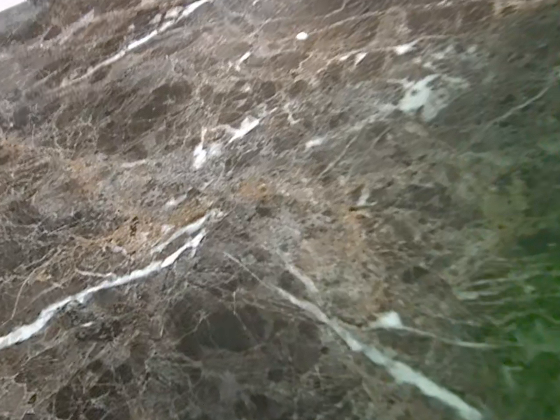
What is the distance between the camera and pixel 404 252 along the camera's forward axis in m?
0.209

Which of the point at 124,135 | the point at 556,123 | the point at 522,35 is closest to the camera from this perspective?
the point at 556,123

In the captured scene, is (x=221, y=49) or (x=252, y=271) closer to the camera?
(x=252, y=271)

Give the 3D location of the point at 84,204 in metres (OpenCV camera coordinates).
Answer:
(-0.114, -0.003, 0.258)

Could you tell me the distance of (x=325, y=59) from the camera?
27.8 centimetres

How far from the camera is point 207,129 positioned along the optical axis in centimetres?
26.8

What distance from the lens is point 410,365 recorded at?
0.610 feet

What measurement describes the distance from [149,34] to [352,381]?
25.9 cm

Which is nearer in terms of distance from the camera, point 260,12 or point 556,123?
point 556,123

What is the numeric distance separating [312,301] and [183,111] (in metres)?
0.139

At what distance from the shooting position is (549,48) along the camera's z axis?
0.818 feet

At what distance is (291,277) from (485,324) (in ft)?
0.246

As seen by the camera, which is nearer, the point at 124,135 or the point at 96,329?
the point at 96,329

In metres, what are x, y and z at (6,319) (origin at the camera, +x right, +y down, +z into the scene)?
(-0.143, 0.054, 0.228)

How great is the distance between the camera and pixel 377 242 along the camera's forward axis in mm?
213

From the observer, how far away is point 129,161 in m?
0.268

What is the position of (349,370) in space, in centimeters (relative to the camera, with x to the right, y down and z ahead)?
(2.5, 5.7, 18.8)

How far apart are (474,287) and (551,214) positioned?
1.69 inches

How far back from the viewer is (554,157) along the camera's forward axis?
0.219 meters

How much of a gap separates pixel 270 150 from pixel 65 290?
0.127 metres

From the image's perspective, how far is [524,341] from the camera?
18.4cm

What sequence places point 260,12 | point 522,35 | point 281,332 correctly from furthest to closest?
point 260,12 → point 522,35 → point 281,332

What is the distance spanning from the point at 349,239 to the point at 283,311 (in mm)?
42
